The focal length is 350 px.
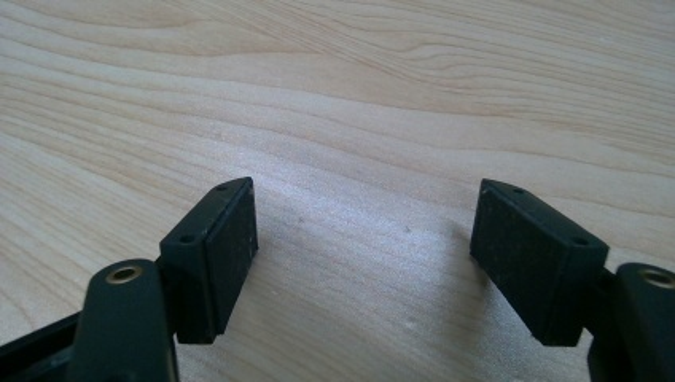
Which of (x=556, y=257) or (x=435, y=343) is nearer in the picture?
(x=556, y=257)

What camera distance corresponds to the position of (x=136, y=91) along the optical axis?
0.441 ft

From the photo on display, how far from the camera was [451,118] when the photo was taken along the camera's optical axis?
0.423 feet

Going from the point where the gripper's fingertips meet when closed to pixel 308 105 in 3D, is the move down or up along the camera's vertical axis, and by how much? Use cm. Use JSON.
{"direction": "up", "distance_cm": 3.9}

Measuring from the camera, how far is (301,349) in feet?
0.303

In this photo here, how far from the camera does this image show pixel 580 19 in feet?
0.514

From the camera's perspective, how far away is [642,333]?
1.87 inches

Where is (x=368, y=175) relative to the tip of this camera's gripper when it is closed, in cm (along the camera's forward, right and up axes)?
(0.5, 0.2, 1.2)

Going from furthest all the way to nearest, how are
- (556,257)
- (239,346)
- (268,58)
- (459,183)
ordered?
(268,58) → (459,183) → (239,346) → (556,257)

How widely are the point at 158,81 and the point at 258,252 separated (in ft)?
0.275

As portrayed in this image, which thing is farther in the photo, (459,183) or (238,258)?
(459,183)

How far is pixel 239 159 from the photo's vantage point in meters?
0.120

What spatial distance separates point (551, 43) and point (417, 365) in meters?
0.144

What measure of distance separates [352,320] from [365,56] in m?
0.104

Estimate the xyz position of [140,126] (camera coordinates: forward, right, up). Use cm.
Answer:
(12.7, -7.2, 2.4)

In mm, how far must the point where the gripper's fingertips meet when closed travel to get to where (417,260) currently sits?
23

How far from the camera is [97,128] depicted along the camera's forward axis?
0.126 meters

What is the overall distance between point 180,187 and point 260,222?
0.030m

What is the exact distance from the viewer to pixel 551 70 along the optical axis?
141 mm

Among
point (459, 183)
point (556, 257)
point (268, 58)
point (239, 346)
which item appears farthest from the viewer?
point (268, 58)

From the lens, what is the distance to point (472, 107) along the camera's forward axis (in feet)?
0.432

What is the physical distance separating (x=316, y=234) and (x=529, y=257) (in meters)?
0.059

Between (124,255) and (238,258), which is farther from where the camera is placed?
(124,255)

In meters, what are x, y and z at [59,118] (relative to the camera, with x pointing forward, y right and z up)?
(0.128, -0.103, 0.027)

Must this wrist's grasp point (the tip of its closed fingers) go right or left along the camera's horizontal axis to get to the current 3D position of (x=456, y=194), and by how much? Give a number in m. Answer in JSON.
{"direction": "right", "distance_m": 0.030}

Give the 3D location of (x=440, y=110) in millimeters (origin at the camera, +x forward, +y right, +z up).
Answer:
(131, 39, 30)

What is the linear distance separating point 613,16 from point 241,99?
0.171 m
